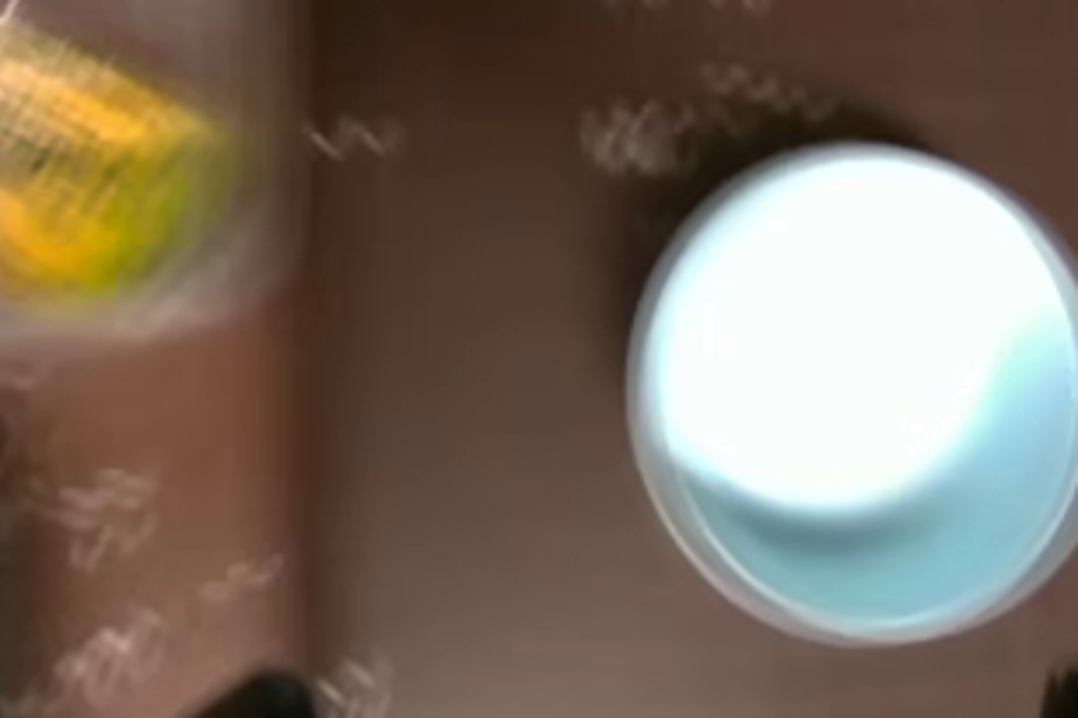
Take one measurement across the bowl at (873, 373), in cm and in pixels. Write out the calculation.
Real size ~ 14.1 cm
Opposite edges: (871, 145), (871, 642)
Size in the image = 642 - 145 = 497 px
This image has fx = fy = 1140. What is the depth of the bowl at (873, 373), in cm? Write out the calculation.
Depth = focal length * real size / size in the image = 1140 * 14.1 / 497 = 32.3 cm
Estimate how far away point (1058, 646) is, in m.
0.343
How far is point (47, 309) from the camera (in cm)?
27.9
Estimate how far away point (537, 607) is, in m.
0.303
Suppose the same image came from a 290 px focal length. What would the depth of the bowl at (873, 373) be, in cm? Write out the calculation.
Depth = focal length * real size / size in the image = 290 * 14.1 / 497 = 8.2 cm
